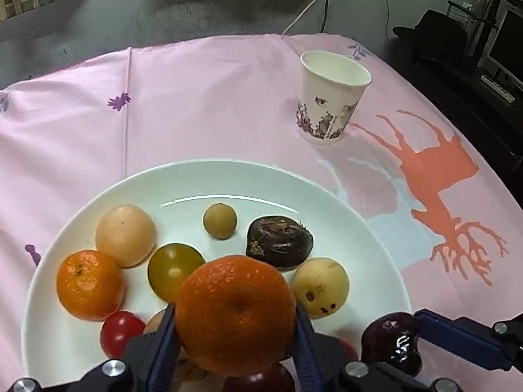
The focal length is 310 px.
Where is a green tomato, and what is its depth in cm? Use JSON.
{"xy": [173, 262], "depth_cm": 18.5}
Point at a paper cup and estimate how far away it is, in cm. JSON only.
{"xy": [333, 80], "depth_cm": 24.0}
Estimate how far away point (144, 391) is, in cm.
7.1
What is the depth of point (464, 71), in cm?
69.7
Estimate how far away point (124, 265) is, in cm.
20.4
